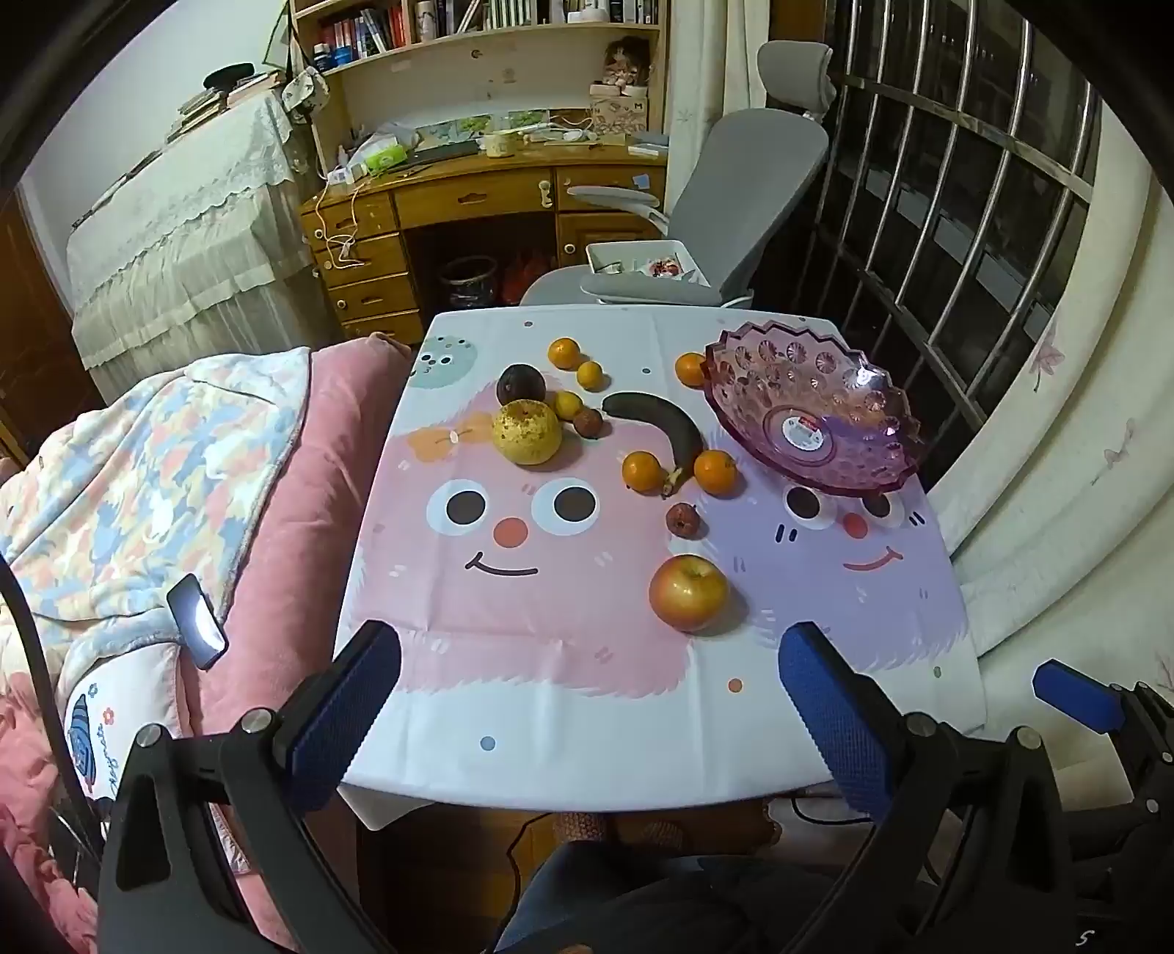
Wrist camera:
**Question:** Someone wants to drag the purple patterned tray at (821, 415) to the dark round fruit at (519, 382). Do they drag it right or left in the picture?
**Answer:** left

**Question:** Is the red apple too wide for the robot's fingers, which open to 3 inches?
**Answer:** no

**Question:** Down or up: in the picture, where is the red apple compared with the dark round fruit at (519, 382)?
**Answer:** down

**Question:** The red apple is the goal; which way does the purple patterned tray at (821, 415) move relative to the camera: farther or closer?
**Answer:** closer

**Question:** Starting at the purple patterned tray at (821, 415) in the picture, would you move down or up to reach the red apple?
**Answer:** down

